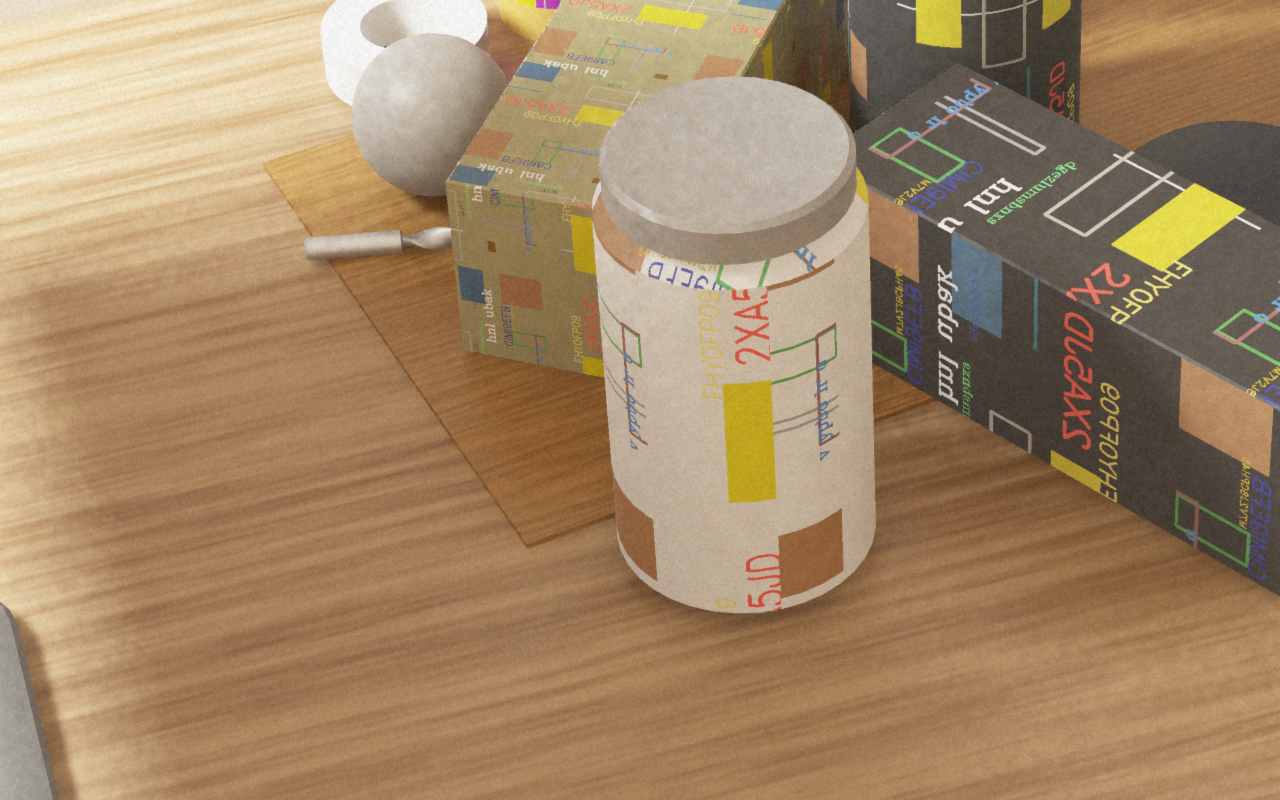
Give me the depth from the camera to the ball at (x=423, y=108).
1.38 meters.
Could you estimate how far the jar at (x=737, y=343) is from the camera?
1.17 meters.
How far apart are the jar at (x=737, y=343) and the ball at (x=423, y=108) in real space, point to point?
0.25 meters.
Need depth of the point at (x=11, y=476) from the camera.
1.32 meters.
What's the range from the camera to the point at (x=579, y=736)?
1.22 meters.
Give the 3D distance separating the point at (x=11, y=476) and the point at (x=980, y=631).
0.32 meters.
